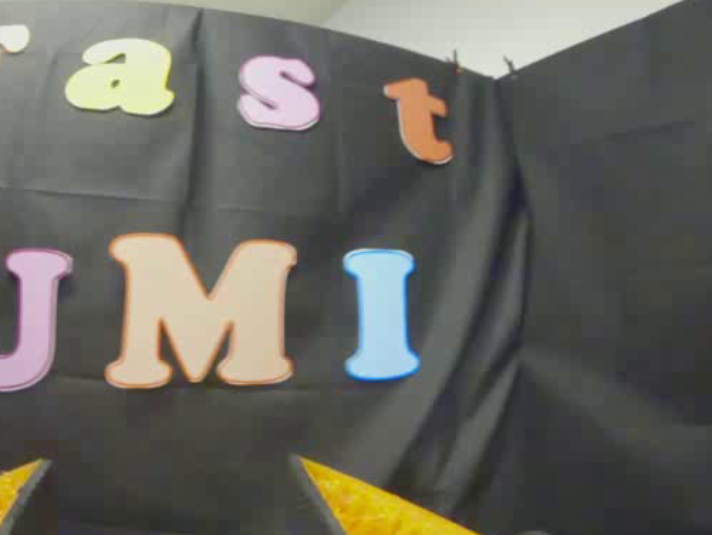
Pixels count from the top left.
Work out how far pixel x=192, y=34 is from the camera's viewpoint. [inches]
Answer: About 36.2 inches.
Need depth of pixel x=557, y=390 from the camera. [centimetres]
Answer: About 103.5 centimetres.
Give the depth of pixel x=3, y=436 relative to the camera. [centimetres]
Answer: About 60.8 centimetres.
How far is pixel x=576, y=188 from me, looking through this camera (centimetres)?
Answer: About 109.0 centimetres.
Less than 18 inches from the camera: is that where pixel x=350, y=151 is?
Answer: No.
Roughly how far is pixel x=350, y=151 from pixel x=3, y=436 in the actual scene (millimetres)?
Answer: About 998 millimetres.
